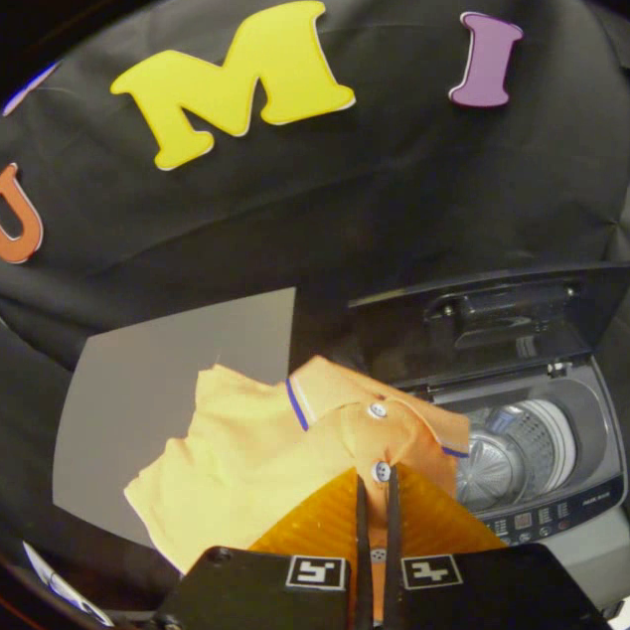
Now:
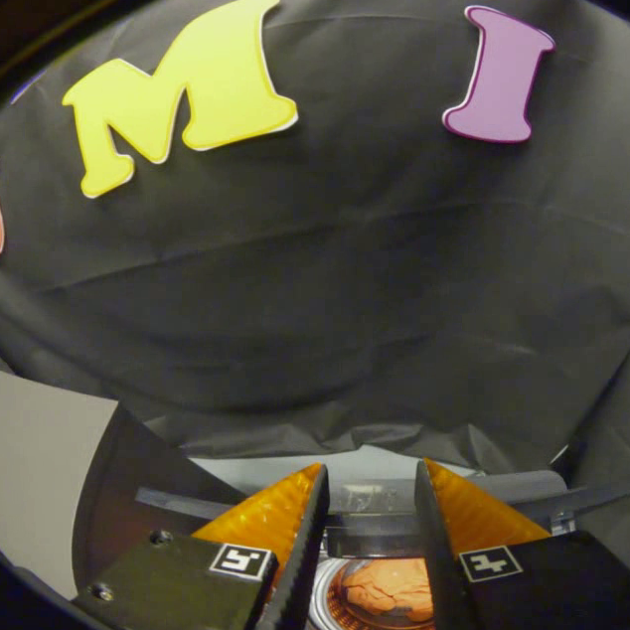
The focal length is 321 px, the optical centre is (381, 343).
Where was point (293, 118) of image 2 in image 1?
[352, 101]
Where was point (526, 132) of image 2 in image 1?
[505, 98]
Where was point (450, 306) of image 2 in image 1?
[463, 224]
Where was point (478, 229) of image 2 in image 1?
[478, 166]
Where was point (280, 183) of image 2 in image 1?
[337, 145]
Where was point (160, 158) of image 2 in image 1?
[241, 132]
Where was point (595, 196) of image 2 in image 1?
[560, 138]
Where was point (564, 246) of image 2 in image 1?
[542, 174]
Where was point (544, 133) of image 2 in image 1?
[519, 98]
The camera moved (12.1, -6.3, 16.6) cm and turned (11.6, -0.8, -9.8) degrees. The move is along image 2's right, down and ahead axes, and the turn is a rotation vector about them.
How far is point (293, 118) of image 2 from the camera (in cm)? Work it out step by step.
Same point in image 1: (352, 101)
Lens distortion: too large to triangulate
Estimated depth ≈ 26.4 cm
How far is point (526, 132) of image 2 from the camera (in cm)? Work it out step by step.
Same point in image 1: (505, 98)
Lens distortion: too large to triangulate
Estimated depth ≈ 31.7 cm
